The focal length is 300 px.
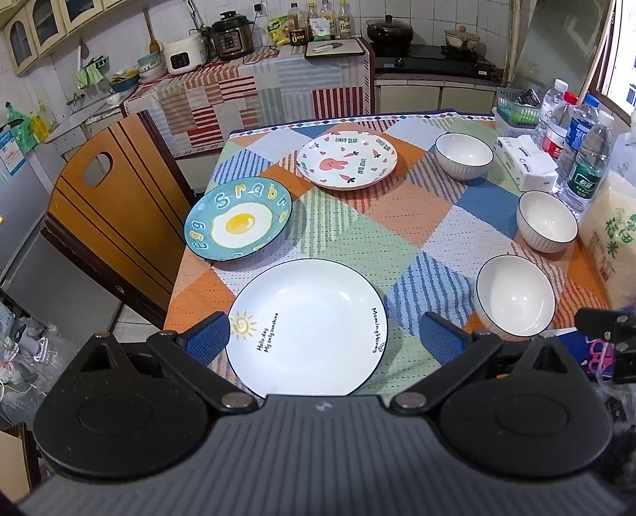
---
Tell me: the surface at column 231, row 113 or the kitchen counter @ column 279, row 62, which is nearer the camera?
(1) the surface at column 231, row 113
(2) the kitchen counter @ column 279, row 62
2
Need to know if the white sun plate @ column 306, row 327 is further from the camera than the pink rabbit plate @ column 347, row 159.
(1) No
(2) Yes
1
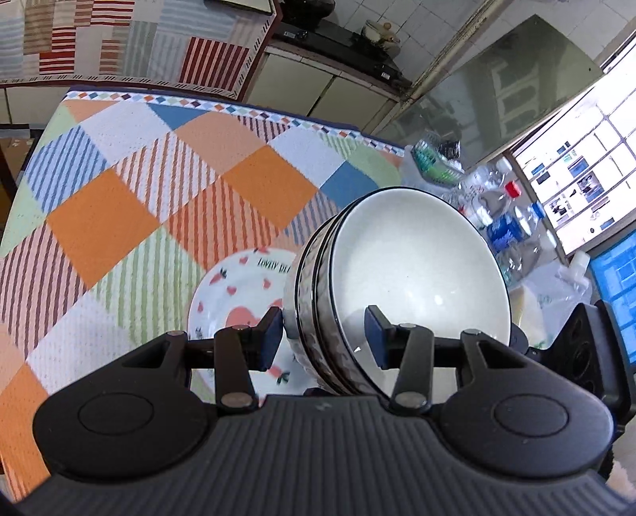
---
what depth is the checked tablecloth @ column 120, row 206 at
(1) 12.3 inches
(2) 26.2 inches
1
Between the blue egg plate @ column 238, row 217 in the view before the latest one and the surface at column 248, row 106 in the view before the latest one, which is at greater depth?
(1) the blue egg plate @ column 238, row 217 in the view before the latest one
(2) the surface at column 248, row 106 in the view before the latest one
2
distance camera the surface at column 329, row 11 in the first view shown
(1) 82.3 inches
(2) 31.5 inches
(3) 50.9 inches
3
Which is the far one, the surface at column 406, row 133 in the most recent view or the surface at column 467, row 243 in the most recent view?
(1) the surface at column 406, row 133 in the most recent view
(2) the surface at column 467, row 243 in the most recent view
1
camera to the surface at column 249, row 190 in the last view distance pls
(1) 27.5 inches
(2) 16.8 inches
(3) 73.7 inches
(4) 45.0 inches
2
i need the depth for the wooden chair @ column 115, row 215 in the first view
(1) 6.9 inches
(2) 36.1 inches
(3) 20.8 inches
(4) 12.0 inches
3
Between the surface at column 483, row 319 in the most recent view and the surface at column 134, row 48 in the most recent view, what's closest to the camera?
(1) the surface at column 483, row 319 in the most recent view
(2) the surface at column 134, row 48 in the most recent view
1
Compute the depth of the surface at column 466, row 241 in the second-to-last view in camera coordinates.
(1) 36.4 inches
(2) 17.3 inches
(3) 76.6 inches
2
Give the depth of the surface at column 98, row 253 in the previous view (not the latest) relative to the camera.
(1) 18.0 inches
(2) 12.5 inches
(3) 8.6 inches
1
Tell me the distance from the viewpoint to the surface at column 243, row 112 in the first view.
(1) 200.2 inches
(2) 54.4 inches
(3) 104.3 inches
2
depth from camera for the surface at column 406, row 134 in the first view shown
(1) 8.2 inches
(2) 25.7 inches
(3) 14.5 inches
2
